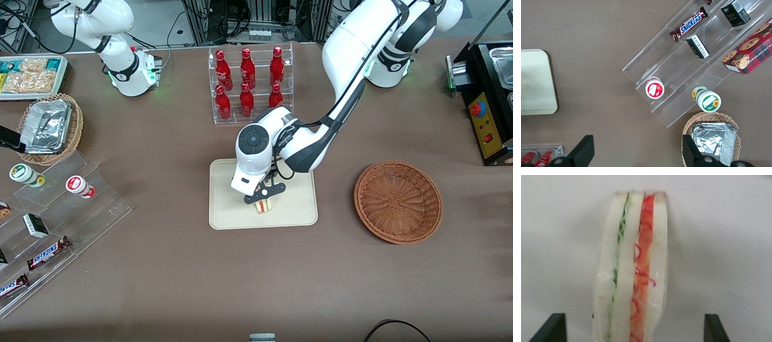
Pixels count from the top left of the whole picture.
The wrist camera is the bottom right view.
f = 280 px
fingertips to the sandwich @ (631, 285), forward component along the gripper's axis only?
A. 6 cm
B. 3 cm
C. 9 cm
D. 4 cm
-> D. 4 cm
